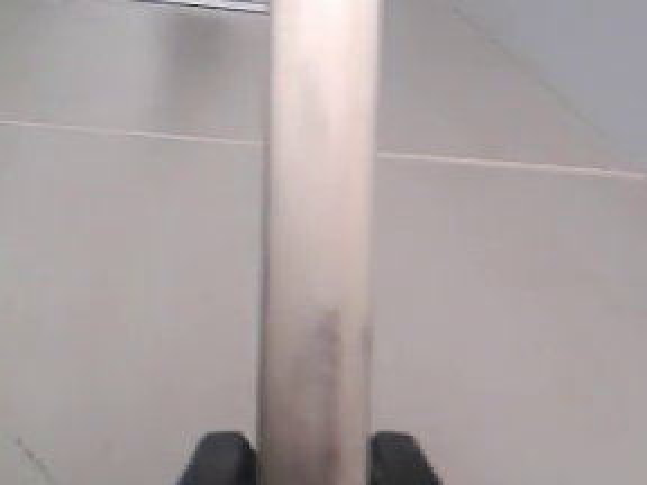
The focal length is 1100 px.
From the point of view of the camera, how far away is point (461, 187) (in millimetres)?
681

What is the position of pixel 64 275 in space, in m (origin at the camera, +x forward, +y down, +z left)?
(0.503, 0.015, 0.118)

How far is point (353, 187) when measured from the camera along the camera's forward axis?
9.2cm

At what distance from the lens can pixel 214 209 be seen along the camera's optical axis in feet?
1.96

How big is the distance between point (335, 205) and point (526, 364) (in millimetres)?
399

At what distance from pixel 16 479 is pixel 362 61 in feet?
0.99

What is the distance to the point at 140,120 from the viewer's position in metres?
0.73

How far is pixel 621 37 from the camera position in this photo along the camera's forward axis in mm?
808

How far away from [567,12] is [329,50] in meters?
0.87

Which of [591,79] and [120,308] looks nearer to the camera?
[120,308]

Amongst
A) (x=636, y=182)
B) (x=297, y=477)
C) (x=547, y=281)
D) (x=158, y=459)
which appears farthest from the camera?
(x=636, y=182)

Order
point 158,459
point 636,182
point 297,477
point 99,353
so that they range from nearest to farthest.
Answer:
point 297,477 → point 158,459 → point 99,353 → point 636,182

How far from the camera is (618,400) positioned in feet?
1.51

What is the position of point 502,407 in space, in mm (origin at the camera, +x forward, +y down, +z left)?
(443, 65, -71)

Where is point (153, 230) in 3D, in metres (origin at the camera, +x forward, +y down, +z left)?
(0.561, -0.006, 0.086)

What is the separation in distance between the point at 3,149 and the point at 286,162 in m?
0.59

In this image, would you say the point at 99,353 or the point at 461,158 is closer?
the point at 99,353

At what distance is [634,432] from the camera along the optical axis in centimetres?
43.8

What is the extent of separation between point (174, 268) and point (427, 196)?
19.3cm

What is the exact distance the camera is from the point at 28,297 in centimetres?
47.8

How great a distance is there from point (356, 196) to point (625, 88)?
0.74m

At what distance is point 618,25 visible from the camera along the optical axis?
814 millimetres

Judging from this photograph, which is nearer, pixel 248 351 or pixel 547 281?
pixel 248 351
